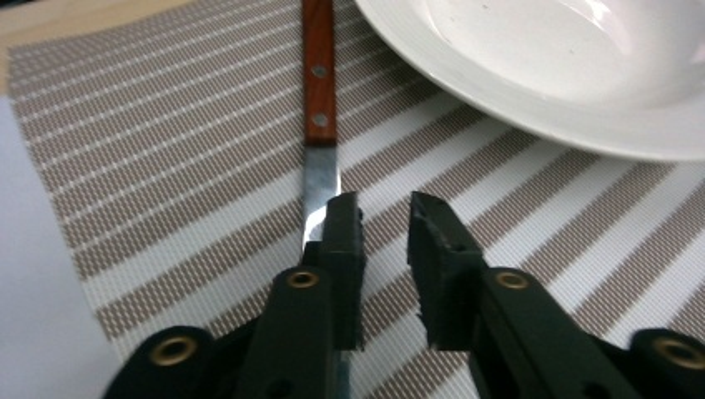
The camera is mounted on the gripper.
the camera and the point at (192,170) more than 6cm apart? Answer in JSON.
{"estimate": true}
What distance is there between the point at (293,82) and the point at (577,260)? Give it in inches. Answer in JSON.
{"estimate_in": 5.4}
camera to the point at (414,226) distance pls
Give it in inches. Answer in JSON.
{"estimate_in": 3.7}
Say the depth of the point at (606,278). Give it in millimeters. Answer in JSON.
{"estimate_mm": 131}
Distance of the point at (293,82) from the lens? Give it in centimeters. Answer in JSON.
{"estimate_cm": 16.4}
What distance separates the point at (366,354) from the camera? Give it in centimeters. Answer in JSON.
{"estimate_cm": 11.2}
